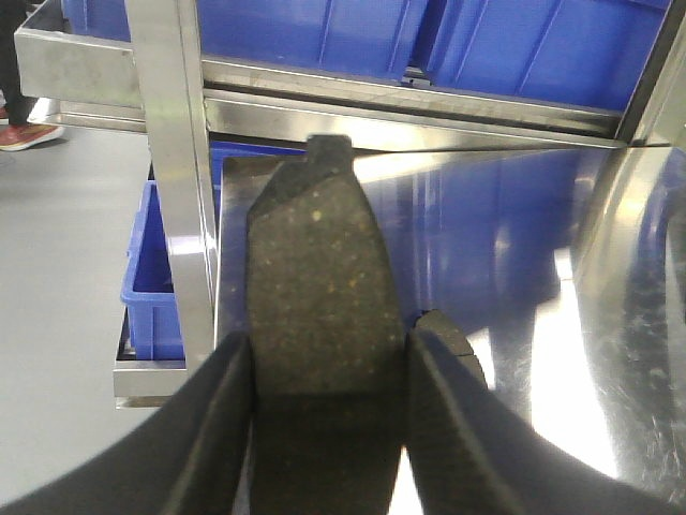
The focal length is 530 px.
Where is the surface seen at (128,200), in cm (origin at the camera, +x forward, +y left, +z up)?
(194.1, 73.5, 12.8)

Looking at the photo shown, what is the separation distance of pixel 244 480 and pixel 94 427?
4.199 feet

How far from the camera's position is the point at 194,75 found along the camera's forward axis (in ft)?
1.82

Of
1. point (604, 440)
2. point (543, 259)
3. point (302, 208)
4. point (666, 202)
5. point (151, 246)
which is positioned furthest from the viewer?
point (151, 246)

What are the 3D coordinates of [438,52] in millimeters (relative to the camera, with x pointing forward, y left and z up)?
(709, -147, 245)

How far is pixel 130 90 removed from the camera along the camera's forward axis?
59.5cm

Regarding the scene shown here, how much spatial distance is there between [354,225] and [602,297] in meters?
0.42

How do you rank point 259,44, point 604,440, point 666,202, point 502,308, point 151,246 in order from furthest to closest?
point 151,246 → point 259,44 → point 666,202 → point 502,308 → point 604,440

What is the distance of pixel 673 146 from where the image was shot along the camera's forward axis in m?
0.79

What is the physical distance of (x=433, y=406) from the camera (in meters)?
0.09

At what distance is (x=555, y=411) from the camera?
1.190ft

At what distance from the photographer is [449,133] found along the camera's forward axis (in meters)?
0.66

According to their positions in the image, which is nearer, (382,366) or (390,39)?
(382,366)

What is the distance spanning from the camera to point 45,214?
1845mm

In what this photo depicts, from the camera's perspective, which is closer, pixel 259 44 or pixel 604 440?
pixel 604 440

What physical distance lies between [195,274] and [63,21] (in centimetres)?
34.9

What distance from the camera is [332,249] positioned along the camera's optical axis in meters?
0.11

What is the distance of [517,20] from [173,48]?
1.424 ft

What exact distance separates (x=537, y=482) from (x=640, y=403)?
37.3cm

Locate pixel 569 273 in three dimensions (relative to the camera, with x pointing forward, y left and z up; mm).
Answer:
(482, -219, -34)

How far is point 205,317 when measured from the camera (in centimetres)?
74.9

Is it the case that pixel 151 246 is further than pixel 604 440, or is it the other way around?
pixel 151 246

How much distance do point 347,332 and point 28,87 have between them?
1.948 ft
